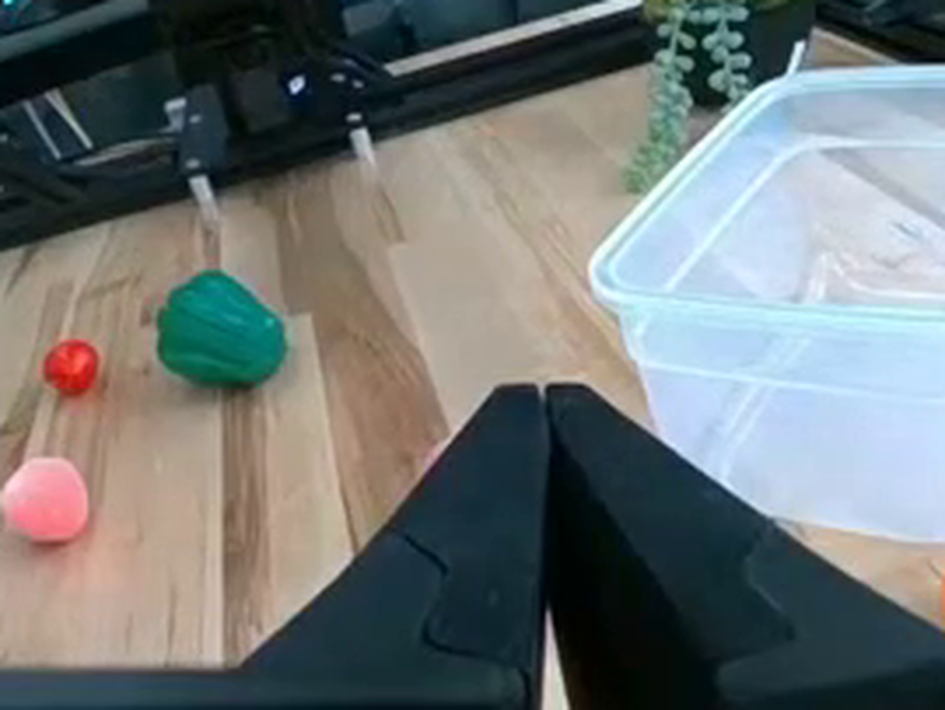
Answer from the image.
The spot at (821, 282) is 0.000m above the table.
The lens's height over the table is 0.243m.
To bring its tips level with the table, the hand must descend 0.178m.
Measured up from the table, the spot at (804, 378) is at 0.065m.
